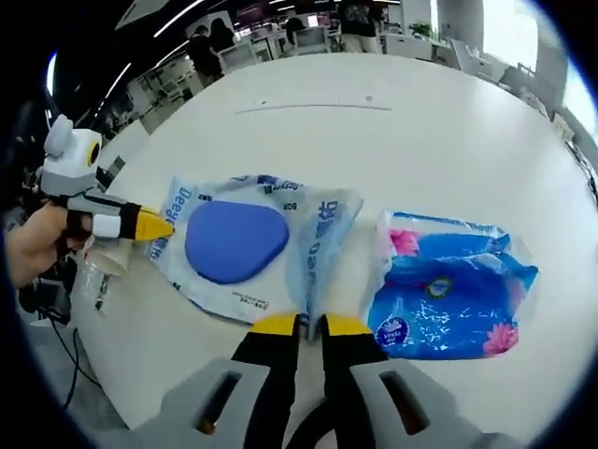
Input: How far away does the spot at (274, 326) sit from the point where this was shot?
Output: That's 94 mm.
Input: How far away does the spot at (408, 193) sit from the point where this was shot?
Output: That's 162 mm.
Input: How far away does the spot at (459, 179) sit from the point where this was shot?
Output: That's 160 mm.
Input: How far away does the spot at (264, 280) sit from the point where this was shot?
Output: That's 138 mm.
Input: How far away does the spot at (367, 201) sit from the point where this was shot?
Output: That's 165 mm.
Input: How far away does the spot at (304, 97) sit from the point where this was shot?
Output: That's 308 mm.
